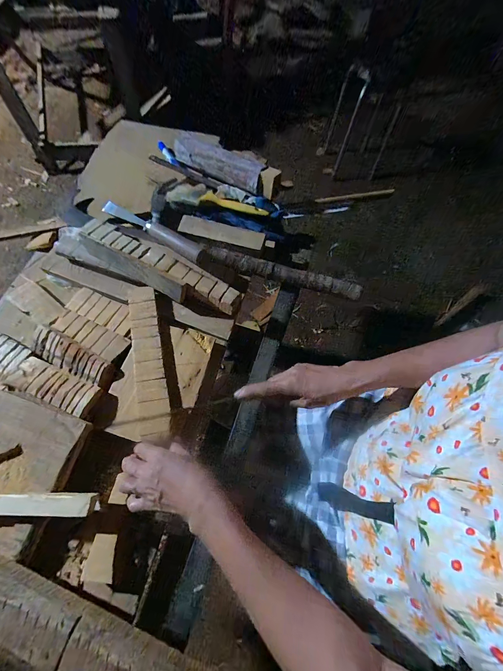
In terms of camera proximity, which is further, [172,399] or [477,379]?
[172,399]

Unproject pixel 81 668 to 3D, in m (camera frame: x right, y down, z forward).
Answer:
(-0.167, 0.327, 0.249)

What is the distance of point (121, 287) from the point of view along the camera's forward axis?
503 mm

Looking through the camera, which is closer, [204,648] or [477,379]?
[477,379]

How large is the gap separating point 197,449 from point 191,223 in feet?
1.349

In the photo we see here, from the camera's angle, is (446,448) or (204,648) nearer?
(446,448)

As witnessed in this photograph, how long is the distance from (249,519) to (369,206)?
0.690 metres

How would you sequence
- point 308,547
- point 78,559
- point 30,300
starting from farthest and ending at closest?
point 30,300
point 308,547
point 78,559

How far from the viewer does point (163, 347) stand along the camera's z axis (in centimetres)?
44.6

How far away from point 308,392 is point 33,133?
2066 millimetres

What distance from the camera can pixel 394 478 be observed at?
0.318 meters

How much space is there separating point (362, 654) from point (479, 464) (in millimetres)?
193

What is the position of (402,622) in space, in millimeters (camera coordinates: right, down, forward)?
(163, 309, 280)

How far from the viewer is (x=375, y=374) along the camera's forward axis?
0.363 metres

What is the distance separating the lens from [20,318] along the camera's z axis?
0.482 m

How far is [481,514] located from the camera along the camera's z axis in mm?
195

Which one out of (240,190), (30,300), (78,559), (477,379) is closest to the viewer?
(477,379)

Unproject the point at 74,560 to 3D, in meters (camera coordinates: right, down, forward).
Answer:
(-0.231, 0.294, 0.339)

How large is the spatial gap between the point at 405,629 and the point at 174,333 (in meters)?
0.473

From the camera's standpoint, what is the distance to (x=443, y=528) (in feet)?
0.676

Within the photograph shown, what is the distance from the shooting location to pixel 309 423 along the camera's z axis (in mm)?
471

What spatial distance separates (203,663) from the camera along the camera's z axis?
270 millimetres

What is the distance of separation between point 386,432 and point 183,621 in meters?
0.335
